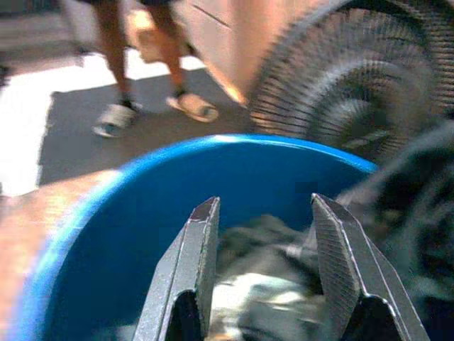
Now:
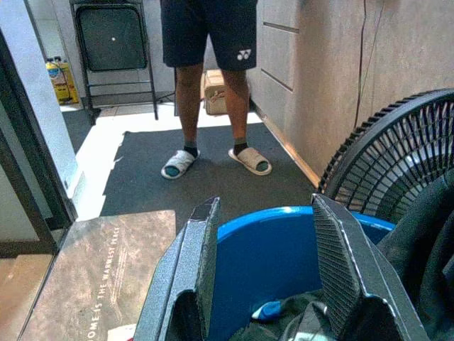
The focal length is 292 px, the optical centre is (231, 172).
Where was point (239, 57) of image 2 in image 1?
out of view
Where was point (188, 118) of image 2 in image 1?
[117, 67]
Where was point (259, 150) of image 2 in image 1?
[201, 96]
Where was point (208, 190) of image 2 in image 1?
[152, 143]
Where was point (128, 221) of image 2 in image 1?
[67, 187]
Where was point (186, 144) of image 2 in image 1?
[123, 98]
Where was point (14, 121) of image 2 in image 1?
out of view
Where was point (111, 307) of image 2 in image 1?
hidden
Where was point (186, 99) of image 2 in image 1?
[111, 45]
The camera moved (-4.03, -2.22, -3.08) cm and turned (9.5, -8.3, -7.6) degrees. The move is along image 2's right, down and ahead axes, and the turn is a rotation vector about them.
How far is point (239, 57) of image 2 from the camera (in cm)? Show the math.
Match in image 1: out of view, so can't triangulate
Estimated depth ≈ 111.1 cm
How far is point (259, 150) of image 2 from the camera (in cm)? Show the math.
Match in image 1: (201, 96)
Lens distortion: small
Corrected for the turn = (201, 96) rotated by (-9.5, 8.3, 7.6) degrees = (250, 146)
Shift in x = 250 − 259 = -9 px, too small to triangulate
Estimated depth ≈ 152.6 cm
